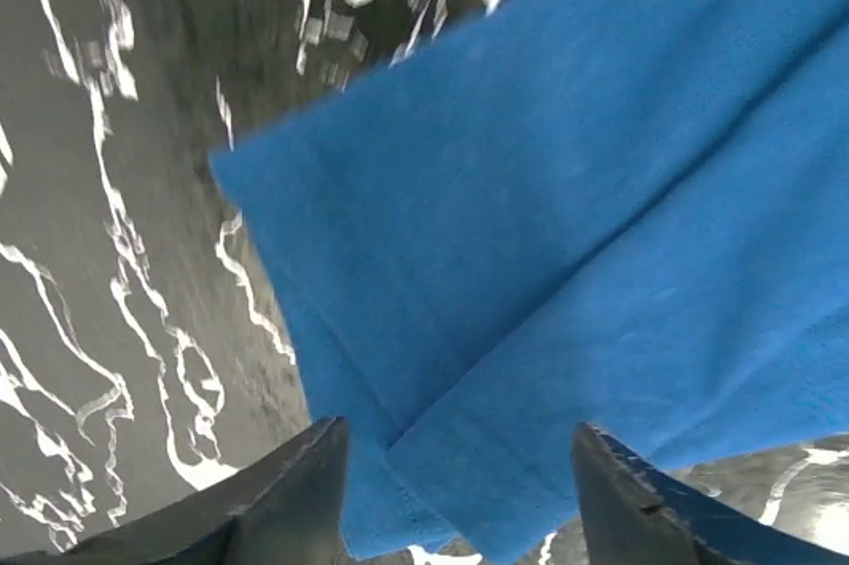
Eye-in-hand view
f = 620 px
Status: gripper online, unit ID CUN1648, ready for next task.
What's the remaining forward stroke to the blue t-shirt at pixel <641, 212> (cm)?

5.3

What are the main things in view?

Blue fabric, dark shiny surface, two gripper fingers

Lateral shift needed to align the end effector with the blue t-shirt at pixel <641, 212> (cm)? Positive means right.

4.7

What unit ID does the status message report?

The status message reports unit ID CUN1648.

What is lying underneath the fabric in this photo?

The fabric is lying on a dark, shiny surface with white streaks.

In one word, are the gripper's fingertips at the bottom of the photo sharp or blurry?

Blurry

